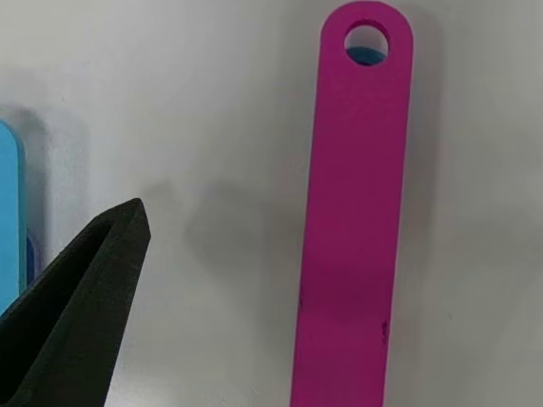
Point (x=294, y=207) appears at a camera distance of 14.0 cm.
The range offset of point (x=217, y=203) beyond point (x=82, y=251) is 2.9 cm.
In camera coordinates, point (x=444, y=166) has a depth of 13.8 cm.
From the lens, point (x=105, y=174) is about 14.3 cm away.
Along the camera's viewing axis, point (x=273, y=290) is 13.9 cm out.
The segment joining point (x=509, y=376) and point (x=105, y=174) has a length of 10.2 cm.
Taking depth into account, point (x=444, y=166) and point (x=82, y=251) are 7.8 cm apart.
